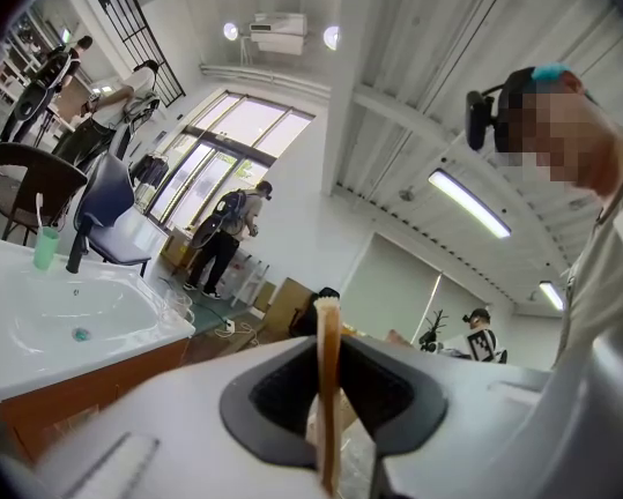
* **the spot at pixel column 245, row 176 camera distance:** 356.2 cm
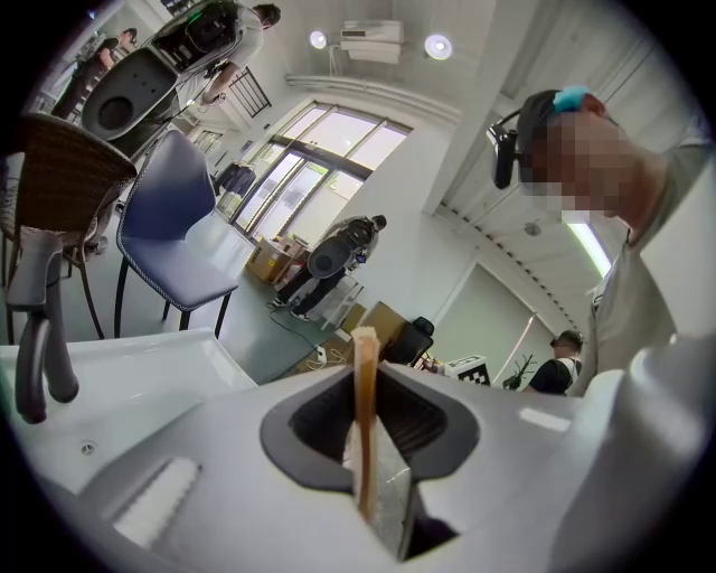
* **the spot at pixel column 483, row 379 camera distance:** 19.8 cm
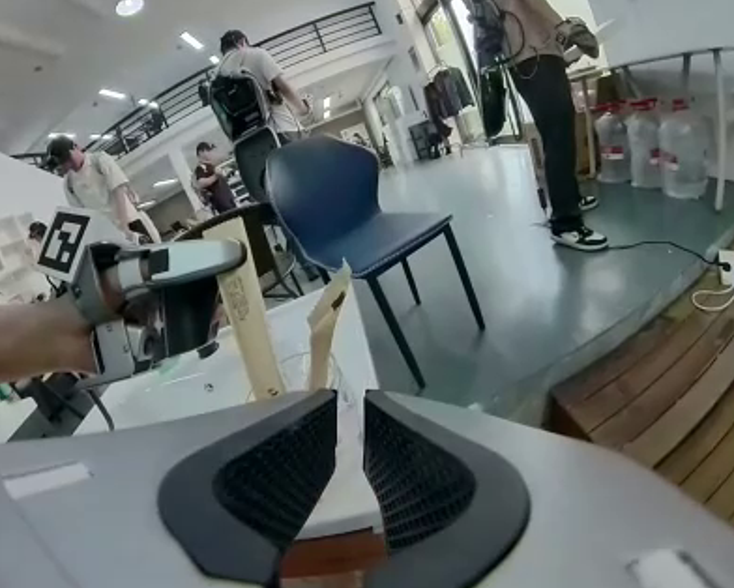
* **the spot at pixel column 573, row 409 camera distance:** 68.1 cm
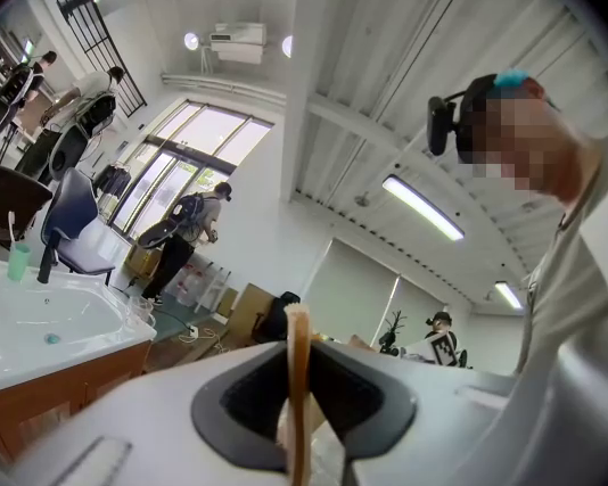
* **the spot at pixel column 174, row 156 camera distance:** 345.5 cm
